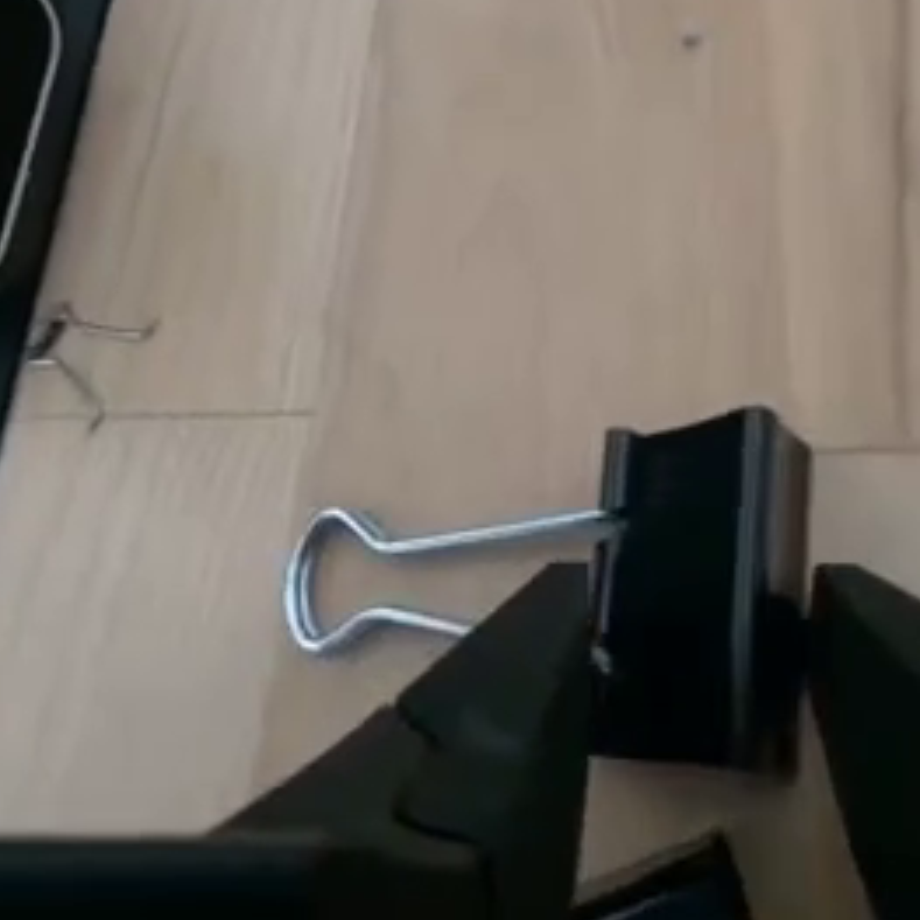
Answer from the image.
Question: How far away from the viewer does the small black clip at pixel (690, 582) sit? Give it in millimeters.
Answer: 98 millimeters

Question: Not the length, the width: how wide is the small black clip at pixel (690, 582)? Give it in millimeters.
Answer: 19 millimeters

